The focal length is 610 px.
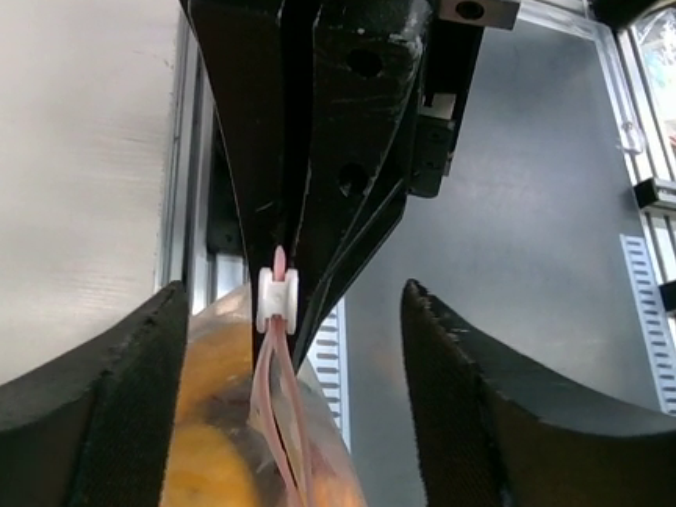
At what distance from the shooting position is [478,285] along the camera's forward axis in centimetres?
58.5

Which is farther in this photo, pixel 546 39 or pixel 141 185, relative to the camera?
pixel 546 39

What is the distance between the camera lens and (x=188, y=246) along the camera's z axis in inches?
19.08

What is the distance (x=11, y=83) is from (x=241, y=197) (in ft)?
1.309

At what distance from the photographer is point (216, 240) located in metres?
0.488

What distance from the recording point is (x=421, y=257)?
22.41 inches

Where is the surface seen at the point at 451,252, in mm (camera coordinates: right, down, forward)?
(106, -1, 586)

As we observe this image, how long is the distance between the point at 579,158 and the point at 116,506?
2.304 feet

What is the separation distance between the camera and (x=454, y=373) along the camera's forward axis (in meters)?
0.103

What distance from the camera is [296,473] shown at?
0.175 meters

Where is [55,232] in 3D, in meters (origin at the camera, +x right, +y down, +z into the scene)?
(-0.211, -0.016, 0.444)

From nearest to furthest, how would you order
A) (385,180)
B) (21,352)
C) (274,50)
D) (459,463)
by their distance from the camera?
1. (459,463)
2. (274,50)
3. (385,180)
4. (21,352)

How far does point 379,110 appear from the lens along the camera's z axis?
0.469 ft

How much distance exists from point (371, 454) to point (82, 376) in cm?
42.4

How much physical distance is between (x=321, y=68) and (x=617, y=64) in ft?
2.587

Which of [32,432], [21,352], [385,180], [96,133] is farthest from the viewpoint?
[96,133]

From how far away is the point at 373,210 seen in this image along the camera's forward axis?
7.70 inches

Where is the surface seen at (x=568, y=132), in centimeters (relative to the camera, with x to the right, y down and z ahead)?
(26.7, -14.1, 71.7)

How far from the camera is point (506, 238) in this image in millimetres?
620

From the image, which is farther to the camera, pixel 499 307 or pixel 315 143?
pixel 499 307

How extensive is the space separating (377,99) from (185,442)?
0.169m

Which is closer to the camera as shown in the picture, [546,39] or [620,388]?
[620,388]

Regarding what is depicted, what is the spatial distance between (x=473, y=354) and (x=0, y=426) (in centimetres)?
6.9
